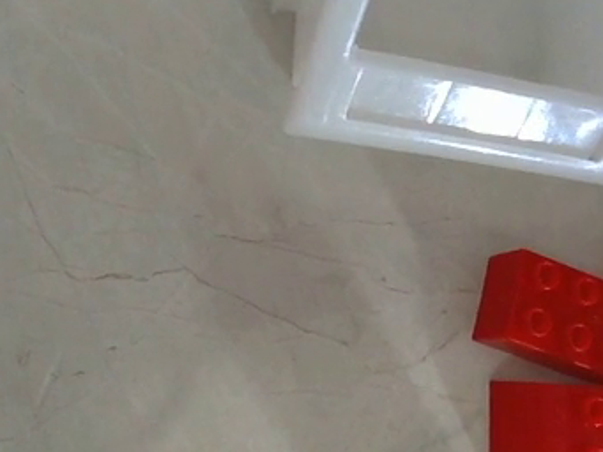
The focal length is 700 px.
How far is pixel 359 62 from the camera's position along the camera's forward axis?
0.643ft

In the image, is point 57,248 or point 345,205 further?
point 345,205

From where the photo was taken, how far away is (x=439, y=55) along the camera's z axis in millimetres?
263

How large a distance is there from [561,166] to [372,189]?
6.1 cm

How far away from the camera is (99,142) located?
21.3cm

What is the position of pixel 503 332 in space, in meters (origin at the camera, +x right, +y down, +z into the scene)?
(0.065, 0.035, 0.233)

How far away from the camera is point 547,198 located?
270 millimetres

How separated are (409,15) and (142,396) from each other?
0.543 feet

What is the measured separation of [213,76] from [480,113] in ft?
0.28

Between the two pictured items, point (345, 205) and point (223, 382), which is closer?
point (223, 382)

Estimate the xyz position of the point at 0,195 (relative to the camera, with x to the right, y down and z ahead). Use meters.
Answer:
(-0.090, -0.009, 0.199)

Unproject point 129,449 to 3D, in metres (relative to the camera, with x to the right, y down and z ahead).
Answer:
(-0.051, 0.066, 0.199)

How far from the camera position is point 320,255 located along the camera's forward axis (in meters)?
0.23

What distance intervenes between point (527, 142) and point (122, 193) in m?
0.13

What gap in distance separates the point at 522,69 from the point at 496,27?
1.9 centimetres

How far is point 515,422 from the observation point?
23.7 centimetres

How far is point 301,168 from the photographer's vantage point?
23.6cm

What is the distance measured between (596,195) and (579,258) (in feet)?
0.09

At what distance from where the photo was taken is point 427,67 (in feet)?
0.67

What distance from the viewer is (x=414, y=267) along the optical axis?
244 millimetres
